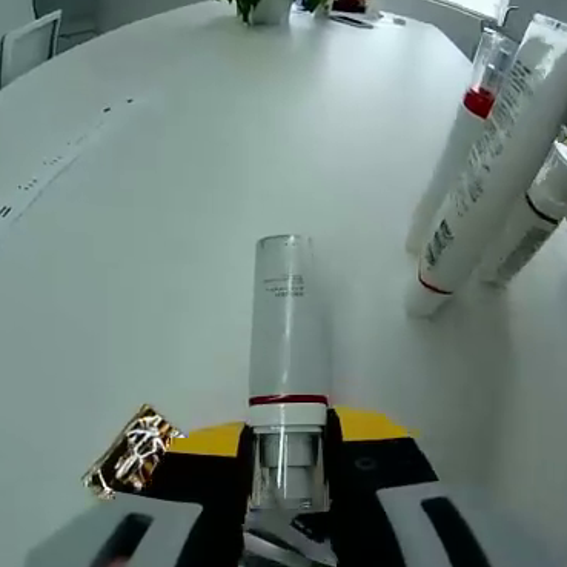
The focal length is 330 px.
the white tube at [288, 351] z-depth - 4.3 in
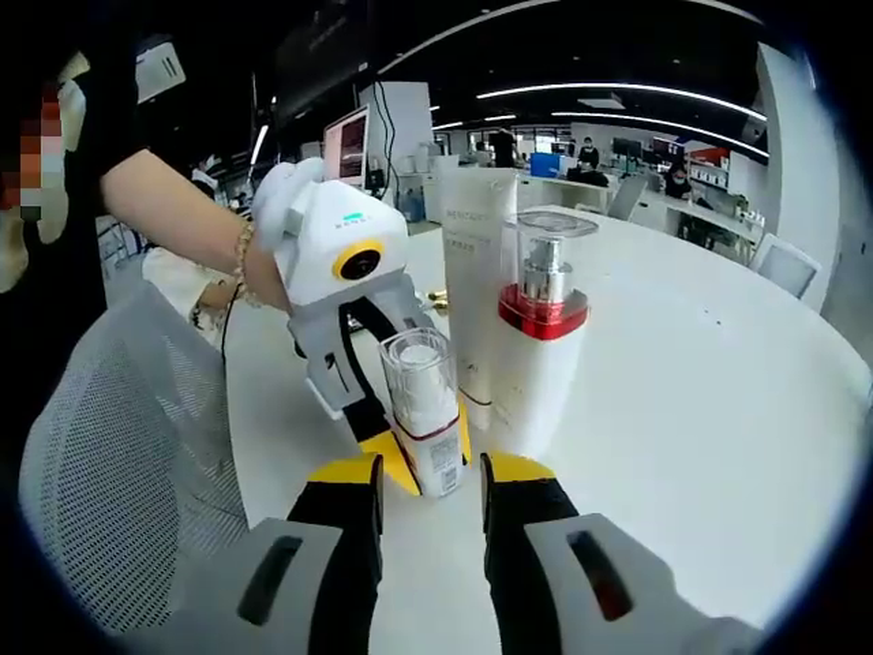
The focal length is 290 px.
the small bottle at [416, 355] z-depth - 4.7 in
